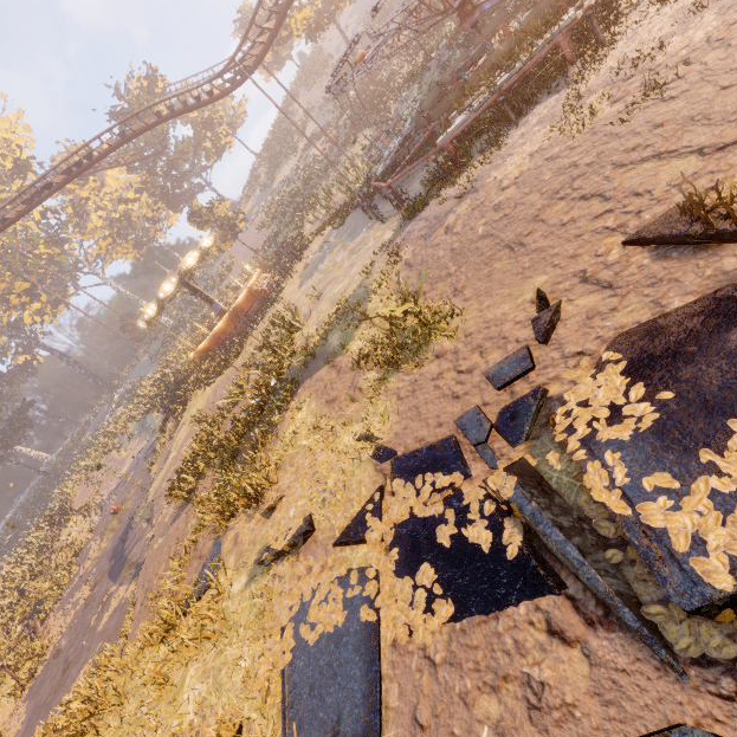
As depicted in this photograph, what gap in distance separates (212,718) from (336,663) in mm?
2137

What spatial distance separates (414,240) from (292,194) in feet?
121

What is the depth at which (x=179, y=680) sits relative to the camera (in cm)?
561

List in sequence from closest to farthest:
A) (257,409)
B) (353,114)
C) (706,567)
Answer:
(706,567)
(257,409)
(353,114)

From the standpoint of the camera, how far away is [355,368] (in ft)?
26.2

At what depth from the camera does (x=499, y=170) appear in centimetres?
783

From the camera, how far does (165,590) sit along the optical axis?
8195 mm

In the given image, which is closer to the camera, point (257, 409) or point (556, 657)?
point (556, 657)

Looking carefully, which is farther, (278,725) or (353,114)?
(353,114)

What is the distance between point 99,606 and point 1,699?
5.83 m

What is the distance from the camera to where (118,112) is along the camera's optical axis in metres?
48.4

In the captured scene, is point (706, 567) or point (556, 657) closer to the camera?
point (706, 567)

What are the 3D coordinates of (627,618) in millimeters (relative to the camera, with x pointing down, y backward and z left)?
(1652, -2512, -1719)

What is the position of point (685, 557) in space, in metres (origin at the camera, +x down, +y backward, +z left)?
(1.13, -2.27, -1.90)

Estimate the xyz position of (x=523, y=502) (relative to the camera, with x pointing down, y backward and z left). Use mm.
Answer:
(1167, -3313, -1358)

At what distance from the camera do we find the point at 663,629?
7.81ft

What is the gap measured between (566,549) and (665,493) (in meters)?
0.82

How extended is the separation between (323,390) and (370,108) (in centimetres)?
3525

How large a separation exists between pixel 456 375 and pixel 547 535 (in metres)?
2.75

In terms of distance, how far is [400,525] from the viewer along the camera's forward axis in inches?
171

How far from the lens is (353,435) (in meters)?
6.52

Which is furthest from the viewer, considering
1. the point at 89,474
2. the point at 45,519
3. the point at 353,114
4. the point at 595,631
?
the point at 353,114

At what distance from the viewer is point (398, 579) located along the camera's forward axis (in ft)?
13.2
